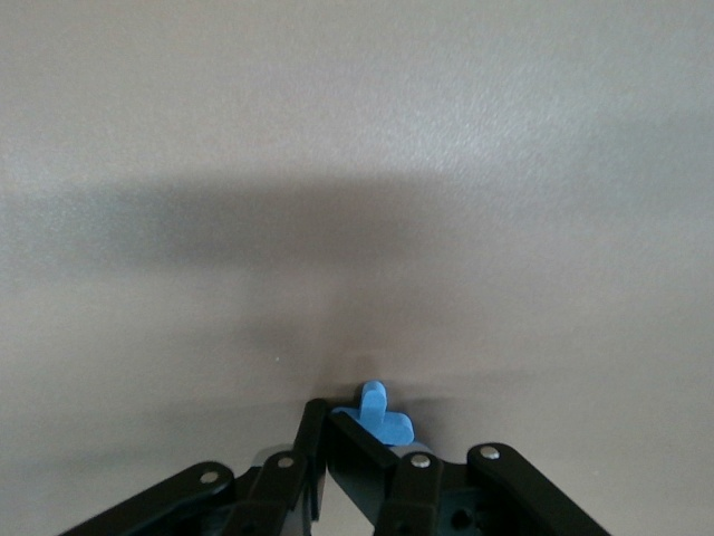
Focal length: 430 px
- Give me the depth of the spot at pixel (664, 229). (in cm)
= 14.1
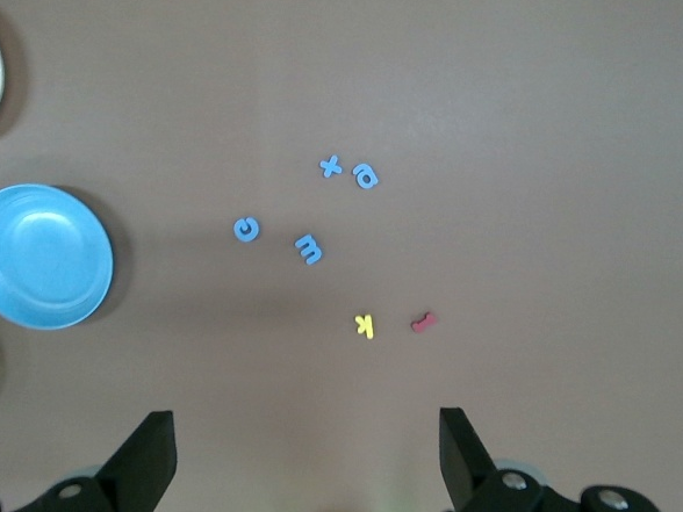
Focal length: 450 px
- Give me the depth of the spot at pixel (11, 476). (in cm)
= 69.1
